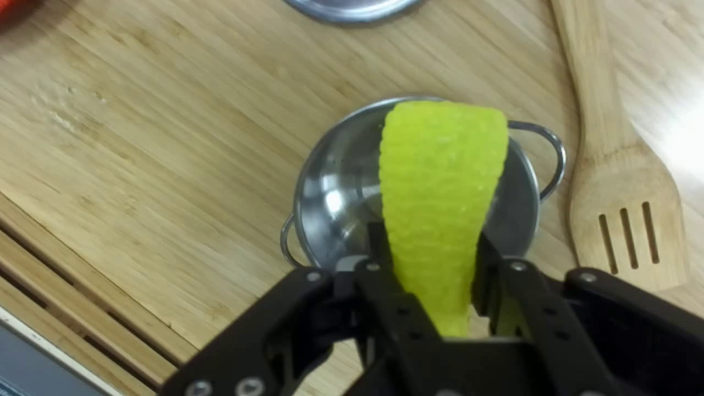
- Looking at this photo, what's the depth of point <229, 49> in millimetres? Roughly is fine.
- Approximately 230 millimetres.
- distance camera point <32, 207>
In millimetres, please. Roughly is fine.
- Approximately 291 millimetres.
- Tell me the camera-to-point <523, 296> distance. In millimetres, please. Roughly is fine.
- Approximately 104 millimetres.
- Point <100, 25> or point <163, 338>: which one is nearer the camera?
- Point <100, 25>.
